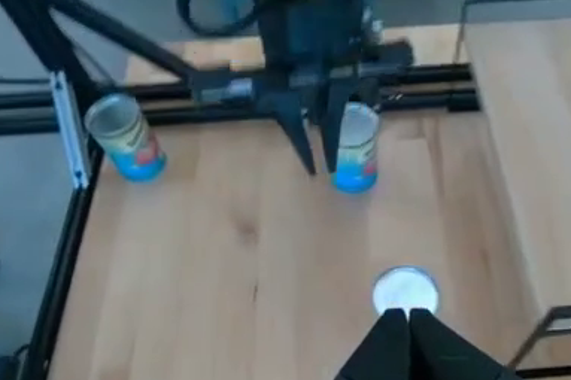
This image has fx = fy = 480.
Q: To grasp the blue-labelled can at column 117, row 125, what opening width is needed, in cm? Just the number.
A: 6.2
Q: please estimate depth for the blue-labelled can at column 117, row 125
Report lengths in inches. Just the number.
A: 24.2
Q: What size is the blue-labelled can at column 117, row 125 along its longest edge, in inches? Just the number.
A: 4.5
